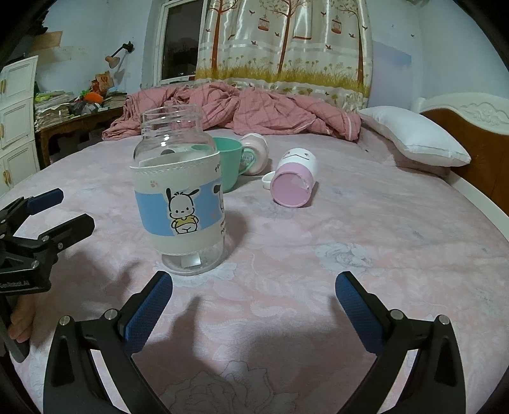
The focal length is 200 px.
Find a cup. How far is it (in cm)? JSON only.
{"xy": [292, 184], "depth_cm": 28.1}
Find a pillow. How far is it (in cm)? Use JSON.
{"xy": [412, 134], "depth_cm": 49.2}
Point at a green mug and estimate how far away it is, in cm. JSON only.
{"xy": [230, 154], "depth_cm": 30.7}
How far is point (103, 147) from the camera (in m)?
0.686
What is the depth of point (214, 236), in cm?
16.0
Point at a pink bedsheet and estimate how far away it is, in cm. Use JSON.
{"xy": [257, 334], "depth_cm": 11.8}
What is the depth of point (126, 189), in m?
0.327
